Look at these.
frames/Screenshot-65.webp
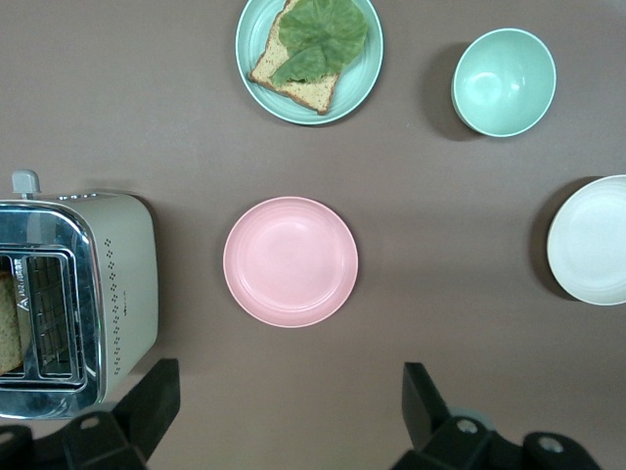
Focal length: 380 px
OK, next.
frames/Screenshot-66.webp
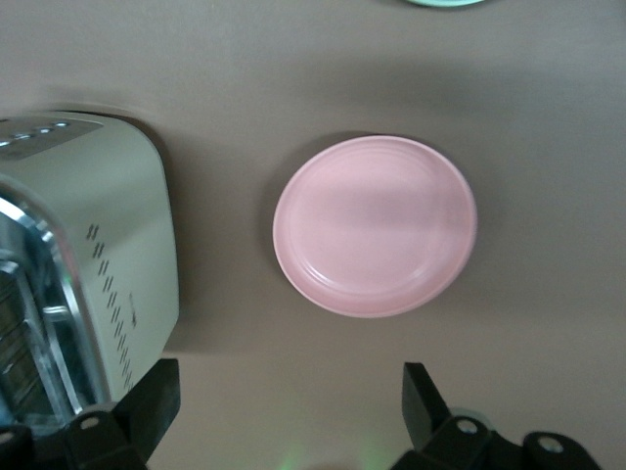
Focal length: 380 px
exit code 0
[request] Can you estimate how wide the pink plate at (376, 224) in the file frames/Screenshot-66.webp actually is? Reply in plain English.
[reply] Just about 8.0 in.
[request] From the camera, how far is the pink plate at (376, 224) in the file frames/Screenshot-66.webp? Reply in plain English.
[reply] Around 15.4 in.
